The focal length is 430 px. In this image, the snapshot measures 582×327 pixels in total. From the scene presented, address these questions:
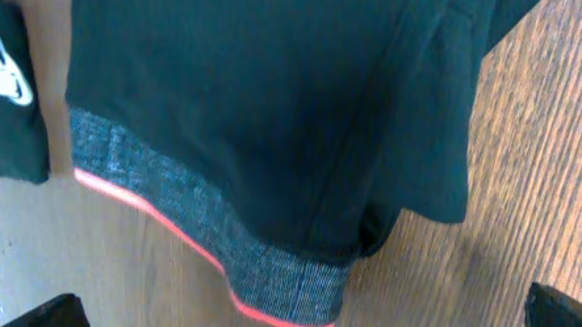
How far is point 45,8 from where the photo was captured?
29.6cm

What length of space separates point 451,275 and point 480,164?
45mm

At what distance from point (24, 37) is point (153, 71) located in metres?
0.194

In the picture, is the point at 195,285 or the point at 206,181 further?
the point at 195,285

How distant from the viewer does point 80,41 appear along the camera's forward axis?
225 millimetres

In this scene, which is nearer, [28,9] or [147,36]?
[147,36]

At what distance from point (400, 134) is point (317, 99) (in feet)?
0.095

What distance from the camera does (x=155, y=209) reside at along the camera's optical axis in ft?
0.723

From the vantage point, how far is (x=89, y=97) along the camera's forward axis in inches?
8.92

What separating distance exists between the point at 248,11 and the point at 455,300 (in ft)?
0.439

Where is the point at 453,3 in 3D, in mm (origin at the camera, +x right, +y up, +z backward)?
(44, 43, -115)

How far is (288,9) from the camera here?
0.476 feet

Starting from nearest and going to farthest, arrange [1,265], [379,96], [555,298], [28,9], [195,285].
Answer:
[555,298] → [379,96] → [195,285] → [28,9] → [1,265]

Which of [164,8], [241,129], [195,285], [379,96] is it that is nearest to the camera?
[379,96]

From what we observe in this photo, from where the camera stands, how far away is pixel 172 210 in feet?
0.685

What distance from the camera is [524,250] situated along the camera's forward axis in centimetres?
14.3

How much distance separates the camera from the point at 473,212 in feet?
0.492

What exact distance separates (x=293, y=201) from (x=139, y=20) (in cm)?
11.5

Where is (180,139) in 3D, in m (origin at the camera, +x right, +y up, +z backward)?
(-0.049, 0.011, -0.189)

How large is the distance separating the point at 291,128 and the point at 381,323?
0.101 meters

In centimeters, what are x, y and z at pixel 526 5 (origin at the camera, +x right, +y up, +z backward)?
(6.3, 4.2, -11.3)

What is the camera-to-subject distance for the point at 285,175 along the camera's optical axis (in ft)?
0.489

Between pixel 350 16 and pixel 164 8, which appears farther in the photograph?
pixel 164 8
